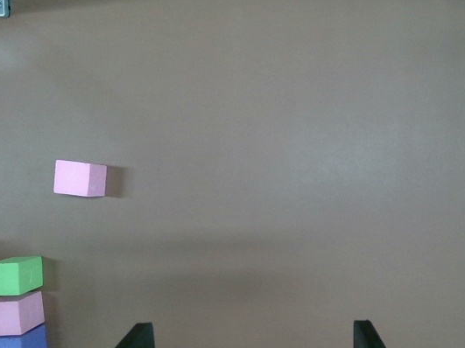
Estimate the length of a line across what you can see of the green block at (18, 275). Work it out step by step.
Physical size: about 6.9 cm
Opposite edges: (18, 257), (18, 295)
Size in pixels = 295 - 257 = 38 px
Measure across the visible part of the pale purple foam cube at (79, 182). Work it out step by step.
Physical size: about 5.8 cm
Opposite edges: (78, 195), (82, 162)
Size in pixels = sqrt((82 - 78)^2 + (195 - 162)^2) = 33 px
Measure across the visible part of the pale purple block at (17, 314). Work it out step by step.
Physical size: about 6.9 cm
Opposite edges: (15, 297), (21, 334)
Size in pixels = sqrt((21 - 15)^2 + (334 - 297)^2) = 37 px
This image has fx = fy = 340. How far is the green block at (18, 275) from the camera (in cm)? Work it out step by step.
Distance from the camera = focal length * physical size / size in pixels = 340 * 6.9 / 38 = 61.7 cm
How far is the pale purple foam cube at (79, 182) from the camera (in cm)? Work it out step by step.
Distance from the camera = focal length * physical size / size in pixels = 340 * 5.8 / 33 = 59.8 cm
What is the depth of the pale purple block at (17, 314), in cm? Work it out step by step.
Distance from the camera = focal length * physical size / size in pixels = 340 * 6.9 / 37 = 63.4 cm
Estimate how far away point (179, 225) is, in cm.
65.5
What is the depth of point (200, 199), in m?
0.652
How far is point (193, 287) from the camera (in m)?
0.658
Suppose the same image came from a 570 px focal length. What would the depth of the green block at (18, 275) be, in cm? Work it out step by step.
Distance from the camera = focal length * physical size / size in pixels = 570 * 6.9 / 38 = 103.5 cm
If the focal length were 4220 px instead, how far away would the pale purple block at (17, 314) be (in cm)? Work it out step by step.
Distance from the camera = focal length * physical size / size in pixels = 4220 * 6.9 / 37 = 787.0 cm
